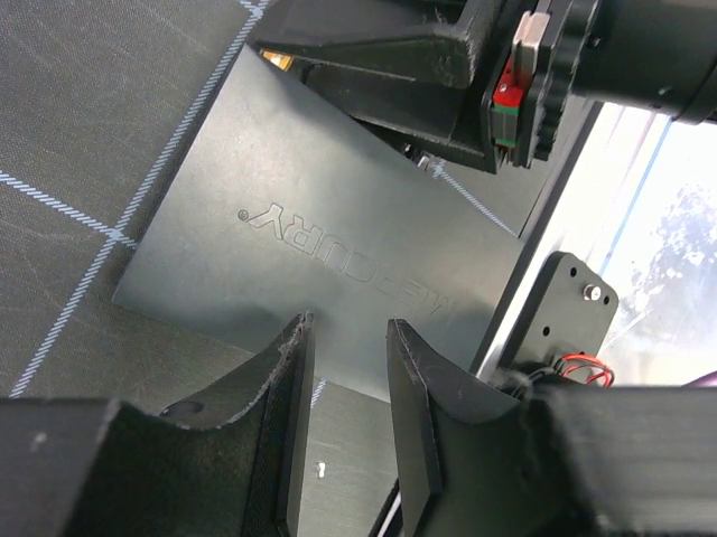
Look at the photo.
- depth of the spot at pixel (351, 308)
[cm]
- 18.4 centimetres
- I'd like the distance from the camera to the spot at pixel (229, 272). [cm]
- 15.8 centimetres
- Find the depth of the spot at pixel (185, 57). [cm]
- 16.5 centimetres
